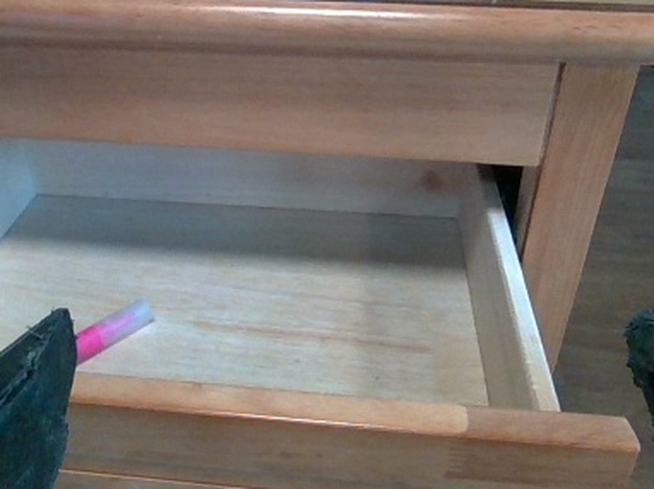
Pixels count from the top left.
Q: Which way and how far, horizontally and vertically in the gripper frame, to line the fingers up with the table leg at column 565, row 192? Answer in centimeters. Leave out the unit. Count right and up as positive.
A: 14.9, -13.2
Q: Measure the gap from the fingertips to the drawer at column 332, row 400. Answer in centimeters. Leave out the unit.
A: 15.3
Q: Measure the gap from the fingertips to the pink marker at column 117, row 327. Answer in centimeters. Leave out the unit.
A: 33.6
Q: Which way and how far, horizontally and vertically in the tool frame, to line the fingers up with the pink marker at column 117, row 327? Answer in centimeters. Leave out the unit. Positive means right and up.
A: -11.1, -21.6
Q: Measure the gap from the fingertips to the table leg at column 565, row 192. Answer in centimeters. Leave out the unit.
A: 32.2
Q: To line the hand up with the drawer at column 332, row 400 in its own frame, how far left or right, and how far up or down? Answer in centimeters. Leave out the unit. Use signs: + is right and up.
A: 0.8, -12.1
